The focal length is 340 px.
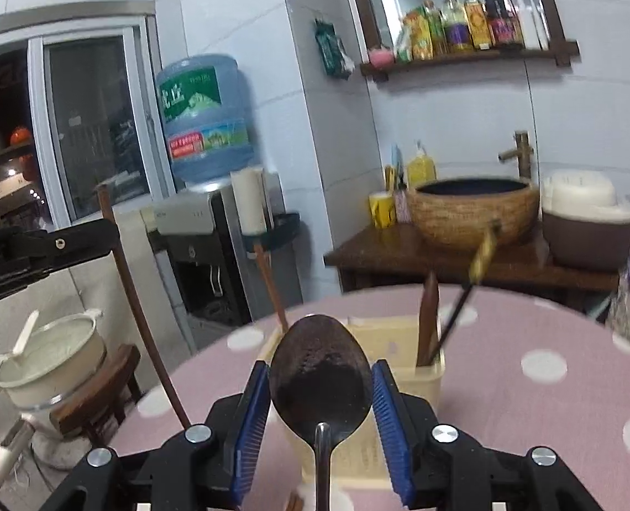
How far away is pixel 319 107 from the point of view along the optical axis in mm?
949

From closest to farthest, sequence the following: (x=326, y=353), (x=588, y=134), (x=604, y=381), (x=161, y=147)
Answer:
(x=326, y=353) < (x=604, y=381) < (x=588, y=134) < (x=161, y=147)

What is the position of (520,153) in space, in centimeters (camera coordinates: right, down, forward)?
(61.6, -32.4, 86.2)

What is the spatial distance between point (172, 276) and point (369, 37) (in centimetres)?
111.7

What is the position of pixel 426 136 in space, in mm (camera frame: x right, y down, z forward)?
(392, -430, 1116)

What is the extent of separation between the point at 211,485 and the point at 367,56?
1333 mm

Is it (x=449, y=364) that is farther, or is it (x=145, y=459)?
(x=449, y=364)

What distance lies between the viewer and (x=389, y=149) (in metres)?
1.216

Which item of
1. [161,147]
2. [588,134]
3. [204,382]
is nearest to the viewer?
[204,382]

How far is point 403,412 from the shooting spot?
84 millimetres

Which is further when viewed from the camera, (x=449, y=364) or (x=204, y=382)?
(x=204, y=382)

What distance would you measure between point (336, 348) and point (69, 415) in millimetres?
561

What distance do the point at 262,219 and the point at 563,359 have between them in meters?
0.745

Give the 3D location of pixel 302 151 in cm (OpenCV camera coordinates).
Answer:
(-3.7, -30.7, 96.8)

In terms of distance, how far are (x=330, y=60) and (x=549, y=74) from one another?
0.703 meters

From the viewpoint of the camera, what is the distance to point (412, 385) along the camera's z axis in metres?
0.212

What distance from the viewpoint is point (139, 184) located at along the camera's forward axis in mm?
1059

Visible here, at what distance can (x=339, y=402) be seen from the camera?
0.346 ft

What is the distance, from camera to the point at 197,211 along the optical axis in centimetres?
87.7

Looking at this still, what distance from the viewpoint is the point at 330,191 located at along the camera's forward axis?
1006mm

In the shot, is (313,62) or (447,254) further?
(313,62)

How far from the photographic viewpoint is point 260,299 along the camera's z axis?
1.008 meters

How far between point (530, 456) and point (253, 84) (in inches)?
43.85
